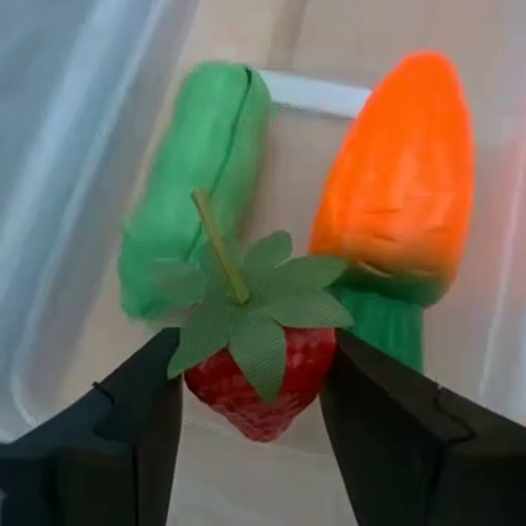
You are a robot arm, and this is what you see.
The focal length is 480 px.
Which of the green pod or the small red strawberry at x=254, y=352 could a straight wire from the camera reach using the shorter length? the small red strawberry
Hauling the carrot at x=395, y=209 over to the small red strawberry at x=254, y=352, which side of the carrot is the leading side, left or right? left
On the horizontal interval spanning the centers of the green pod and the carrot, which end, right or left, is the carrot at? right
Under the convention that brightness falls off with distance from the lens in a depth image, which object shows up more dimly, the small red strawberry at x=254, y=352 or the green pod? the green pod
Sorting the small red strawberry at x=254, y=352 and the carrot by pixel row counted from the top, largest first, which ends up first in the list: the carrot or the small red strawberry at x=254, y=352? the small red strawberry
